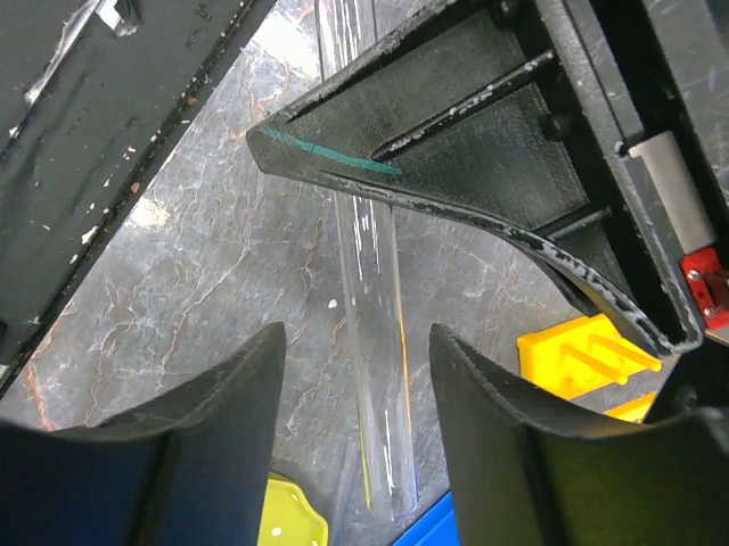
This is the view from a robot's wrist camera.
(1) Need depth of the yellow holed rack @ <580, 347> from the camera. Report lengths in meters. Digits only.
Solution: 0.413
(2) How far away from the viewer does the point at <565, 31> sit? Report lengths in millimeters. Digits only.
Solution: 95
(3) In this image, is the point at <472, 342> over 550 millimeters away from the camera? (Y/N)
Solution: N
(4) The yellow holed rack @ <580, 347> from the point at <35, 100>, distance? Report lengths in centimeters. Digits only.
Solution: 45.2
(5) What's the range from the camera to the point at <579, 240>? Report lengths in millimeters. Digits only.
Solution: 111
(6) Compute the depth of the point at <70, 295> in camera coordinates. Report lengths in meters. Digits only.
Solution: 0.281
